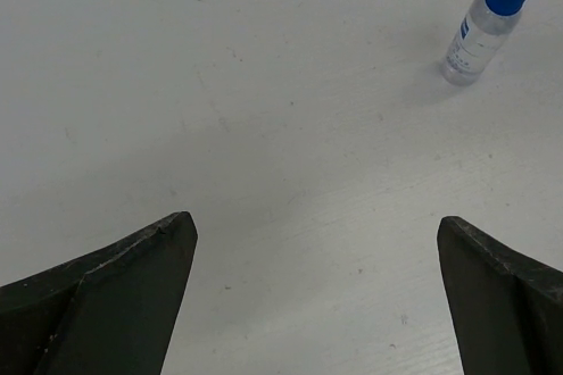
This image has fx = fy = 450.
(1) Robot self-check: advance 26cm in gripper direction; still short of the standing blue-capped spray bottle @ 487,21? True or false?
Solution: False.
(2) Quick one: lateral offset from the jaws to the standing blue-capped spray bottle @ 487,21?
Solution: The lateral shift required before the jaws line up with the standing blue-capped spray bottle @ 487,21 is 4.0in to the right.
